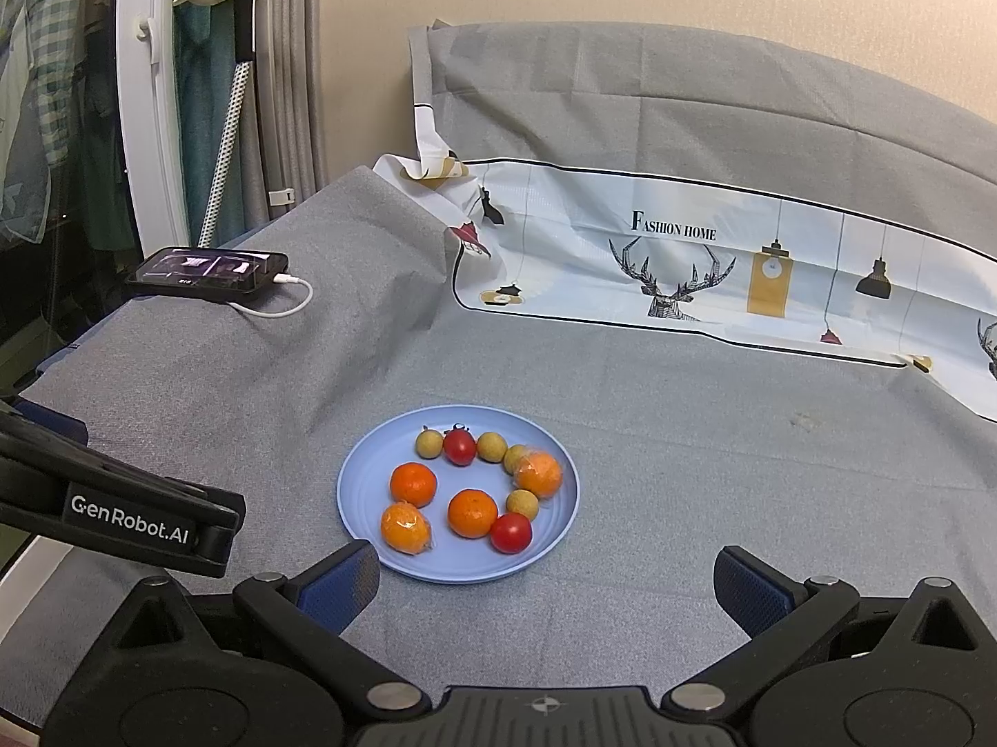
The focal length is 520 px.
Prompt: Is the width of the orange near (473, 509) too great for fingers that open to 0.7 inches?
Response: yes

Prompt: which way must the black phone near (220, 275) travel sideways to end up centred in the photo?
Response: right

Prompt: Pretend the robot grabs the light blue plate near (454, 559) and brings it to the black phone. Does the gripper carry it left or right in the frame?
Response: left

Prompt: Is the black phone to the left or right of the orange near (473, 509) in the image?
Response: left

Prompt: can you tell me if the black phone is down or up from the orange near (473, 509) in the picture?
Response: up

